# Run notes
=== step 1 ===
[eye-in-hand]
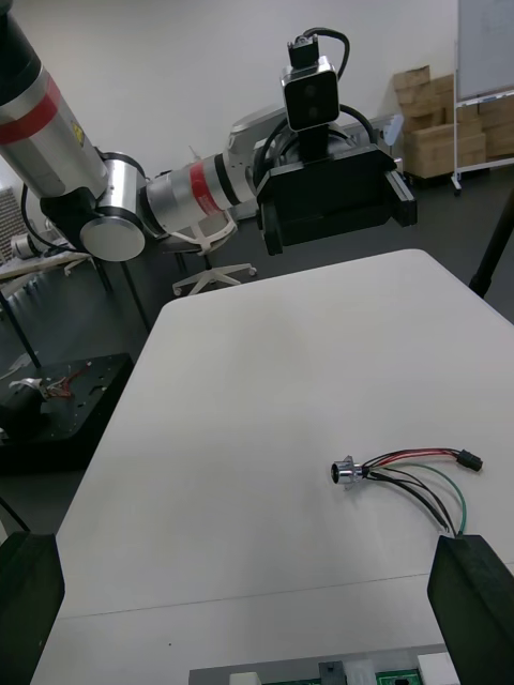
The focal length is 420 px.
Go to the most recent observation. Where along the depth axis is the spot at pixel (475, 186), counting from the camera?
around 4.32 meters
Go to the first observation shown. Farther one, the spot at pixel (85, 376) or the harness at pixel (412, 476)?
the spot at pixel (85, 376)
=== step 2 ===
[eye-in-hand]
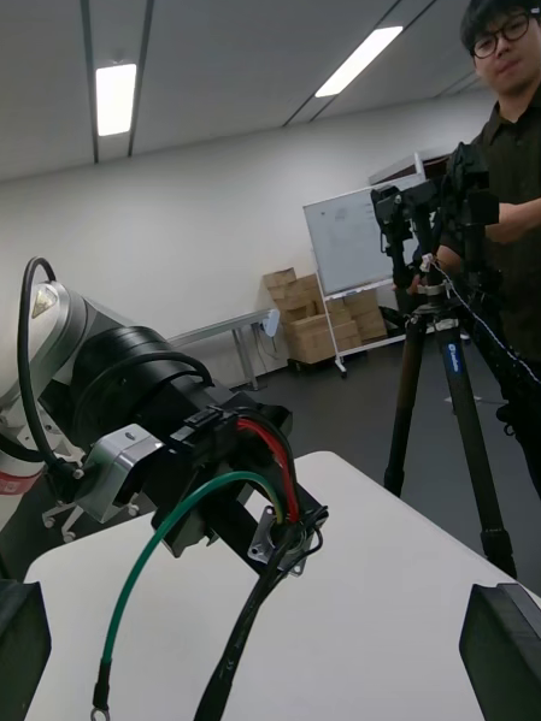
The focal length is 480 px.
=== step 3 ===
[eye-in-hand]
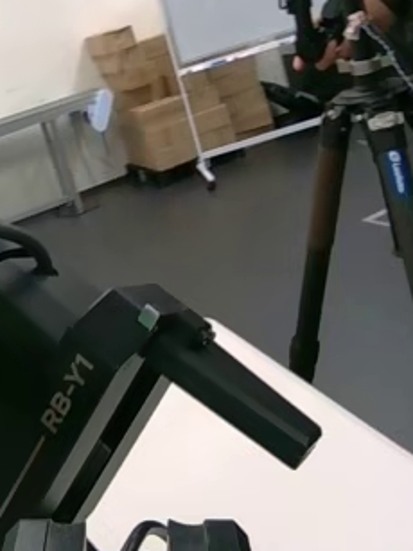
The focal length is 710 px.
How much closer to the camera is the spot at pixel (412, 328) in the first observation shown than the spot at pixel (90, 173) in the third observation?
4.70 meters
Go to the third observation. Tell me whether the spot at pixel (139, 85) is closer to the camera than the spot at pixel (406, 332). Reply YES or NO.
NO
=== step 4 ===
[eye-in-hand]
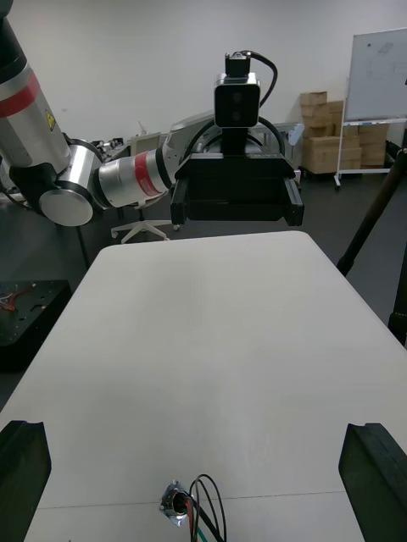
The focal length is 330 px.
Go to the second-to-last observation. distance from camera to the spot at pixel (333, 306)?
around 2.91 meters
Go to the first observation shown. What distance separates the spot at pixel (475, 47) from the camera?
around 3.88 meters
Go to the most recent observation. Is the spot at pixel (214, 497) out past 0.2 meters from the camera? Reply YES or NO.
YES
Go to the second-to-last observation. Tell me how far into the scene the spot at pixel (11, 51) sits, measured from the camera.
around 5.08 meters
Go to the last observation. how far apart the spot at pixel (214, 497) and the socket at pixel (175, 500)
around 0.06 meters
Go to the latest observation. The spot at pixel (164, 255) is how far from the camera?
around 1.11 meters
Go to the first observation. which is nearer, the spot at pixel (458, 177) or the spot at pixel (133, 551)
the spot at pixel (133, 551)
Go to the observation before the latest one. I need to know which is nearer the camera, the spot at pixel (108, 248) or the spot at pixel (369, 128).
the spot at pixel (369, 128)
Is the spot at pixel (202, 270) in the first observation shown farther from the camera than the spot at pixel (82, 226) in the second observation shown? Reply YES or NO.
NO
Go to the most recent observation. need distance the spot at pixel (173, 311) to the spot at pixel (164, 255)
around 0.35 meters
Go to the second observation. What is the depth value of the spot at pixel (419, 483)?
around 2.51 meters
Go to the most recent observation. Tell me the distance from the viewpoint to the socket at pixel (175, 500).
around 0.37 meters
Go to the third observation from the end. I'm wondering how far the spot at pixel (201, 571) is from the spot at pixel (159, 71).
around 4.06 meters
